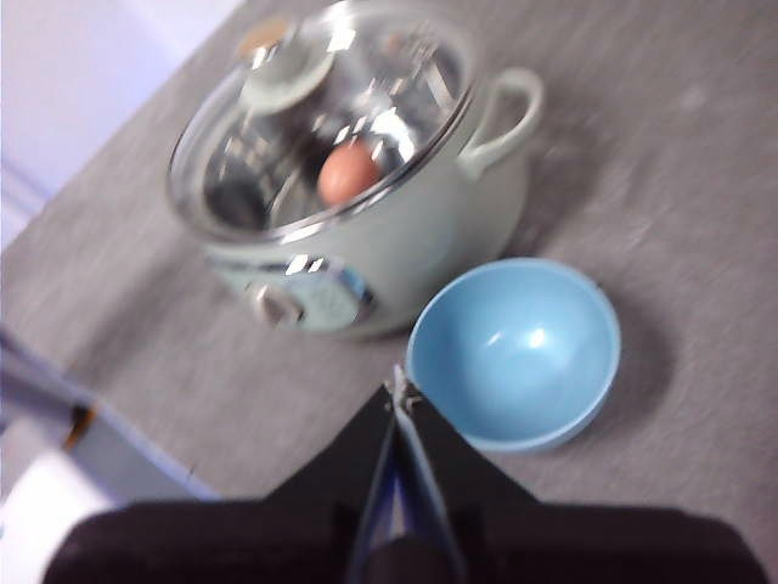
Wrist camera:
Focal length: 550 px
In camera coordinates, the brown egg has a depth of 16.3 inches.
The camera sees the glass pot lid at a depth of 18.8 inches.
